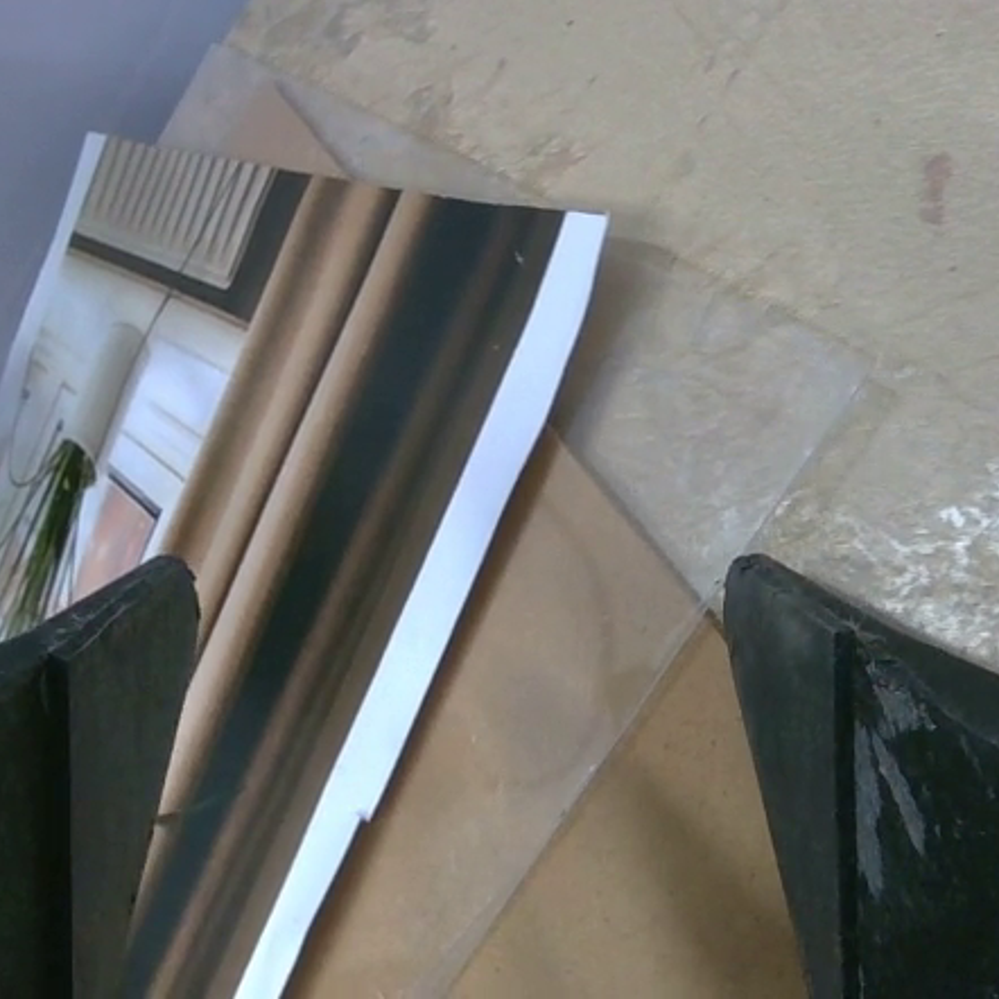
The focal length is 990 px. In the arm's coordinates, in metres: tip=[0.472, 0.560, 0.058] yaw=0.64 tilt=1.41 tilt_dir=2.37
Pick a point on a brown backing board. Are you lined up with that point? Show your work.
Brown backing board: pixel (557, 661)
Spot straight below the gripper: (592, 620)
Gap right in the image ≈ -0.008 m
Gap up in the image ≈ -0.006 m
Image right, in the arm's axes = (cos(yaw), sin(yaw)) = (cos(0.64), sin(0.64)) = (0.802, 0.597)
Image up, in the arm's axes = (-sin(yaw), cos(yaw)) = (-0.597, 0.802)
Move = gap right × image right + gap up × image up = -0.008 × (0.802, 0.597) + (-0.006) × (-0.597, 0.802) = (-0.003, -0.010) m
Goal = tip + move = (0.472, 0.560) + (-0.003, -0.010) = (0.469, 0.550) m
Length of the move = √((-0.003)² + (-0.010)²) = 0.010 m
Lined up (within 0.02 m)? 0.010 < 0.02, so yes
